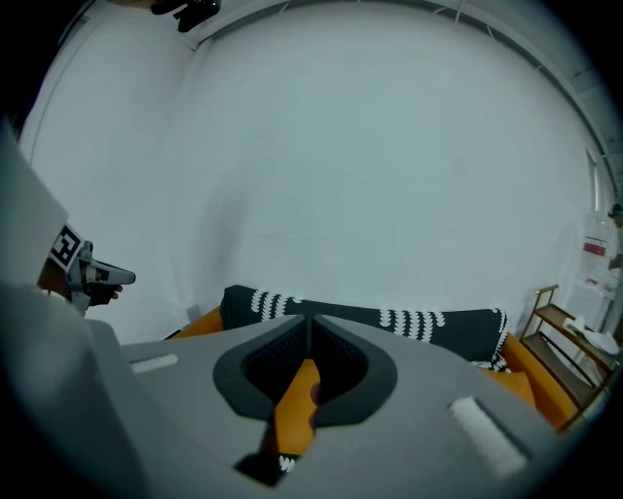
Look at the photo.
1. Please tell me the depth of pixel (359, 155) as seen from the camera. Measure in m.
0.492 m
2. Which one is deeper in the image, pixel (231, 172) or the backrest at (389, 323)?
pixel (231, 172)
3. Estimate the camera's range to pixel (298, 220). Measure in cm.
59.9 cm
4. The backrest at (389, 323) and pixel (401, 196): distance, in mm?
503 mm
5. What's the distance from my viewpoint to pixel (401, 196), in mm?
483 mm
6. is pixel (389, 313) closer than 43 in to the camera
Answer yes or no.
yes
